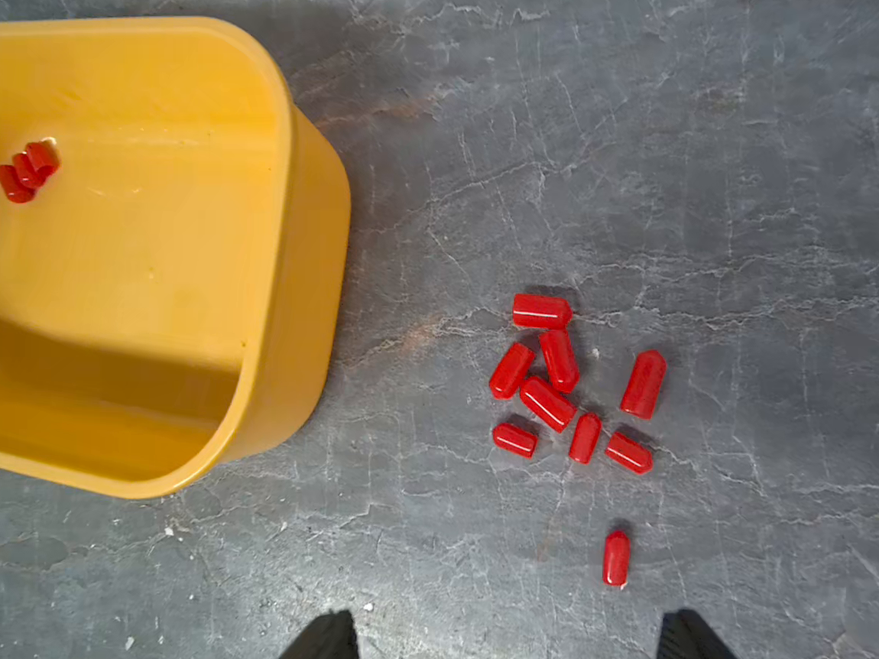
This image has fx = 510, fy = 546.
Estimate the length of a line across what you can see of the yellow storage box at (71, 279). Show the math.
Physical size ≈ 16.4 cm
Opposite edges: (39, 477), (114, 19)
Size in the image = √((114 − 39)² + (477 − 19)²) = 464 px
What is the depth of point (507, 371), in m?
0.208
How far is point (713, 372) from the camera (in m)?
0.199
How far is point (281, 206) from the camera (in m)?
0.173
